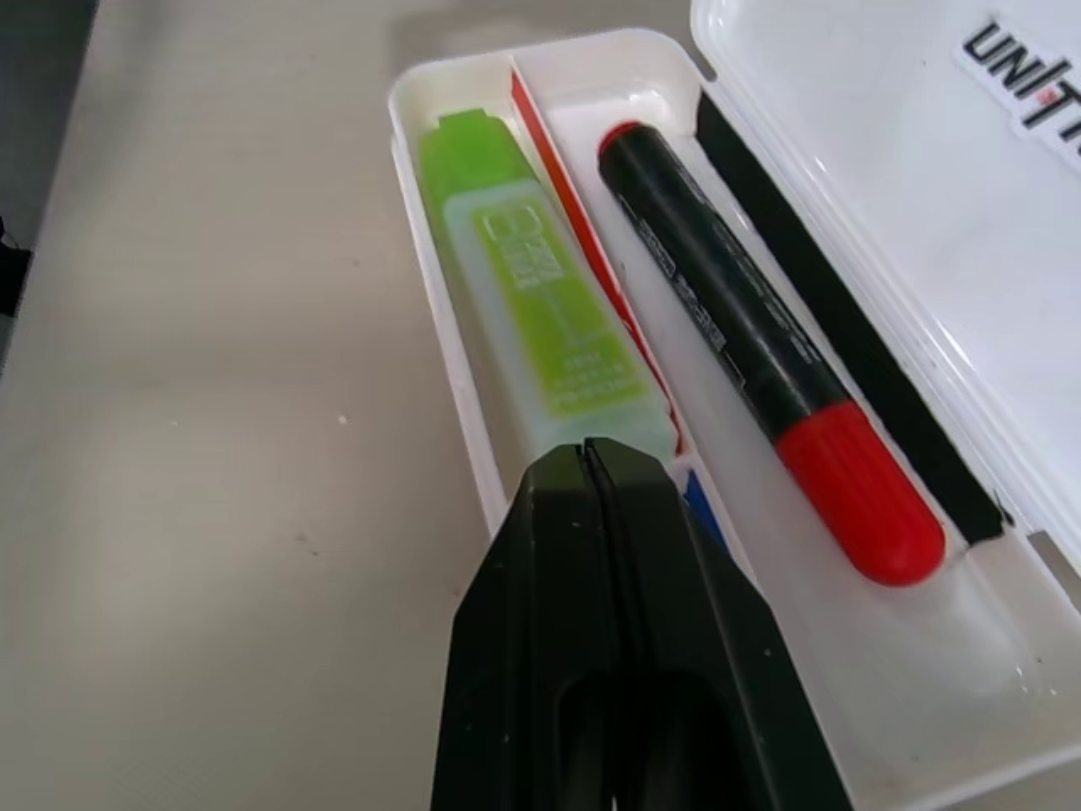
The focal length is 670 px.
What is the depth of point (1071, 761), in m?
0.111
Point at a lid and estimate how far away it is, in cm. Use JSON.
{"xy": [918, 125], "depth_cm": 14.1}
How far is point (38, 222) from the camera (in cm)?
18.3
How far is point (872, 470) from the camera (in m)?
0.125
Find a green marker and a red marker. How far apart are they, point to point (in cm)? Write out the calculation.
Green marker: at (576, 375), depth: about 12.7 cm
Red marker: at (887, 531), depth: about 12.2 cm
Offset in the image plane: about 6.4 cm
Depth offset = 12.7 - 12.2 = 0.5 cm
Straight-line distance = sqrt(offset in the image plane^2 + depth offset^2) = sqrt(6.4^2 + 0.5^2) = 6.4 cm
